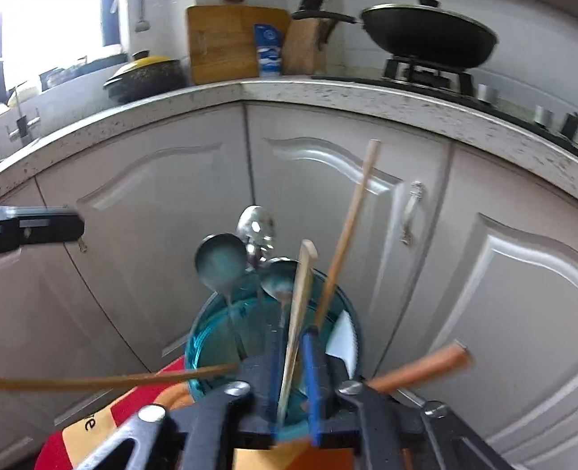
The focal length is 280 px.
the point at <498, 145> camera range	9.4 inches
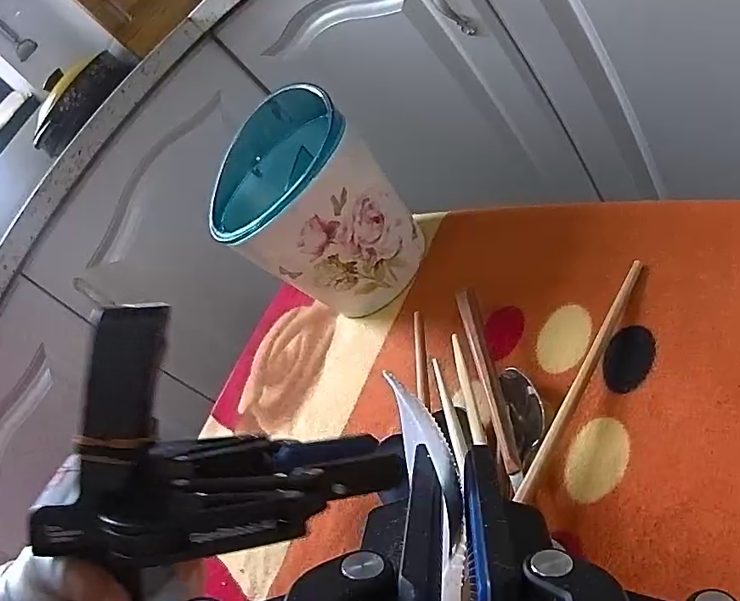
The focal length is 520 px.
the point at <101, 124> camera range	25.3 inches
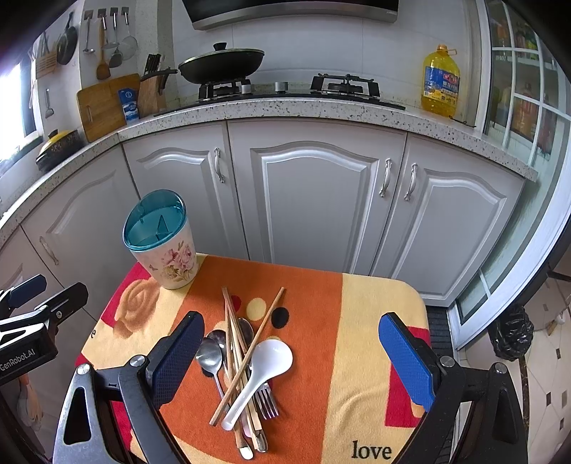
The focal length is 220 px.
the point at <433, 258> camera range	24.9 inches
